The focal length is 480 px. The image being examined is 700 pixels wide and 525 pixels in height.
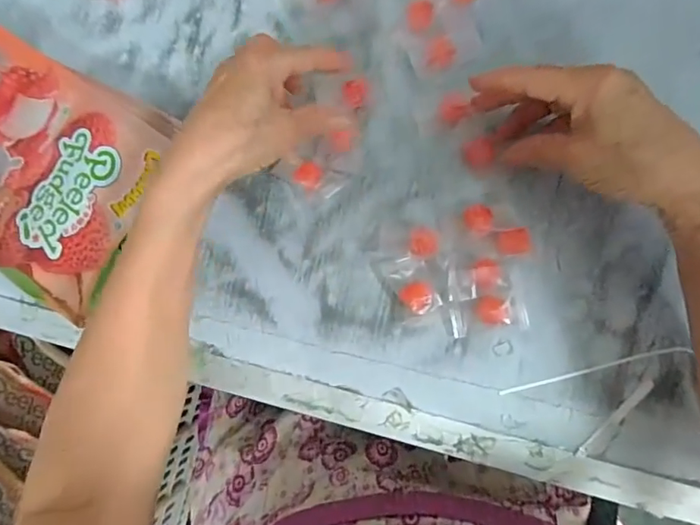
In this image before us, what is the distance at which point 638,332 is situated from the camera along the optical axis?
0.339 meters

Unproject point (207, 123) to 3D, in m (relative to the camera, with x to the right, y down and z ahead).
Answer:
(-0.085, -0.083, 0.284)

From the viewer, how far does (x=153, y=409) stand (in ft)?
0.918

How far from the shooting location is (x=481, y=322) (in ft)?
1.156

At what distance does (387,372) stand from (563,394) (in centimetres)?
12.4

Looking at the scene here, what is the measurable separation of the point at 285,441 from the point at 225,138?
29.4 centimetres

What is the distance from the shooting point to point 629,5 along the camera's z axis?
0.369 m

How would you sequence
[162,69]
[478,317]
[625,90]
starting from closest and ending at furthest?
[625,90]
[478,317]
[162,69]

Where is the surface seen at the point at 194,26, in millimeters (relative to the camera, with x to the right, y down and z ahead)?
(-130, -197, 397)

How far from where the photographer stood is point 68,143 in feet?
1.225

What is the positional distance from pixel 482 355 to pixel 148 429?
0.228m

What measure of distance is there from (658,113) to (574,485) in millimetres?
247

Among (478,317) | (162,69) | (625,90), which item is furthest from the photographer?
(162,69)

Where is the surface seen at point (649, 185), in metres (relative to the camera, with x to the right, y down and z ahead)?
(0.166, -0.043, 0.270)

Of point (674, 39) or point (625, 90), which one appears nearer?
point (625, 90)

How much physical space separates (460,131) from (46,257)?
1.074 ft

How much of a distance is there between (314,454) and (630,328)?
0.275 metres

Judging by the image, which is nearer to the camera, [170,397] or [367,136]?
[170,397]

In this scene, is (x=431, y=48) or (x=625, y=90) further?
(x=431, y=48)

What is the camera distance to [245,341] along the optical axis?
14.59 inches

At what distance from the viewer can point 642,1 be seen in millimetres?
367

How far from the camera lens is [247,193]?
380 millimetres

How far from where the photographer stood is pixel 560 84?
11.57 inches
